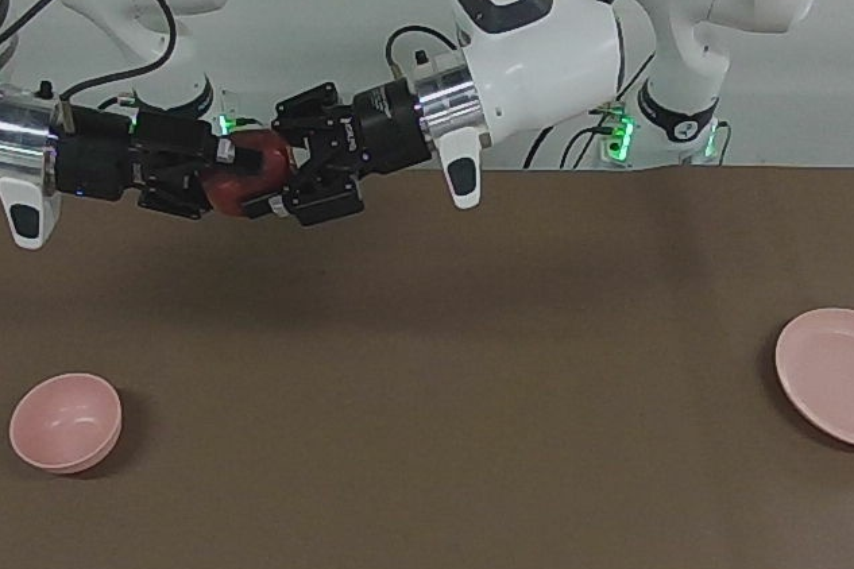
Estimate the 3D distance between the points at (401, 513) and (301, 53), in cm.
123.2
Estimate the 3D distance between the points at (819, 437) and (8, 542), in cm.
92.7
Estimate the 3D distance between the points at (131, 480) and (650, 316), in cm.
68.0
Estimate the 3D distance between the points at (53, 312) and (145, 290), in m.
0.12
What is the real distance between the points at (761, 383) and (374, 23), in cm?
114.7
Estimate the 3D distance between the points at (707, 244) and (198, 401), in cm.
71.9
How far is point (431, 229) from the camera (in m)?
1.18
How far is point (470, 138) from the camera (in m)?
0.69
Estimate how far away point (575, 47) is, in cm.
66.9
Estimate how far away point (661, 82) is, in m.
1.27
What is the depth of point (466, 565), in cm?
88.9
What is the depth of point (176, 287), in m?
1.11
